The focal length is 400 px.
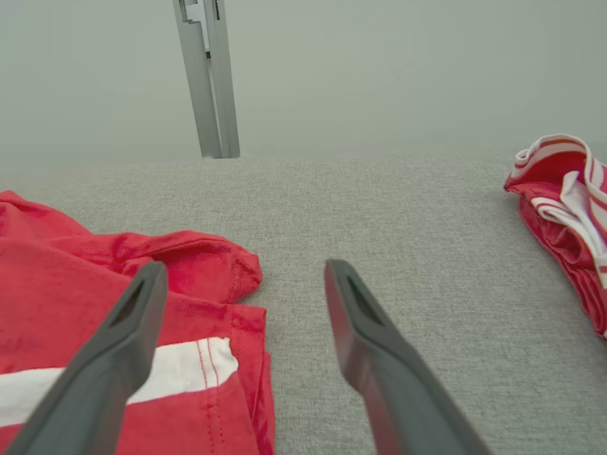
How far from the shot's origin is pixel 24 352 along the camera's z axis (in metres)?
0.16

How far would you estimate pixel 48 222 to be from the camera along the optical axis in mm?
234

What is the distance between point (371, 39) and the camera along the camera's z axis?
636 millimetres

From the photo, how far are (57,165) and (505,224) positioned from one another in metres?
0.79

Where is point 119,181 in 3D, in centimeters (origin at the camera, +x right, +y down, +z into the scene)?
(-18.3, -4.6, 37.7)

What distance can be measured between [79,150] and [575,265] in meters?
0.78

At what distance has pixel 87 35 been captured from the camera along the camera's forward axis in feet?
2.04

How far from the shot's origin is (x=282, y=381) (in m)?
0.19

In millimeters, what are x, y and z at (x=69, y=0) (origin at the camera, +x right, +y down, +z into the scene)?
(-375, -370, 591)

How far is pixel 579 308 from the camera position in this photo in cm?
23.8

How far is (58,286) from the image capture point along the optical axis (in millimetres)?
177

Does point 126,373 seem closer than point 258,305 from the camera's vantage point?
Yes

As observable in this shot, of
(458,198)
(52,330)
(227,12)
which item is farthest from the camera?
(227,12)

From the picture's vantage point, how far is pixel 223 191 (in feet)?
1.15

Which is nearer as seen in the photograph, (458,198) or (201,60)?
(458,198)

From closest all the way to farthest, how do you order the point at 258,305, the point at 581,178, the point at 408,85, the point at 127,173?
the point at 258,305, the point at 581,178, the point at 127,173, the point at 408,85

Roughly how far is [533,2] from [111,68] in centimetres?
64.9

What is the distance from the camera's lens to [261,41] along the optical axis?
0.63 m

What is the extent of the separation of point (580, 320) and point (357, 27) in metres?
0.53

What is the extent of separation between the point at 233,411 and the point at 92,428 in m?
0.11

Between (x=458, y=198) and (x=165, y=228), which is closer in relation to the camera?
(x=165, y=228)

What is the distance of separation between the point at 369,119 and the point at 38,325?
2.059 ft

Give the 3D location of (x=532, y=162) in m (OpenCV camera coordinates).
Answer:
(0.157, -0.045, 0.310)
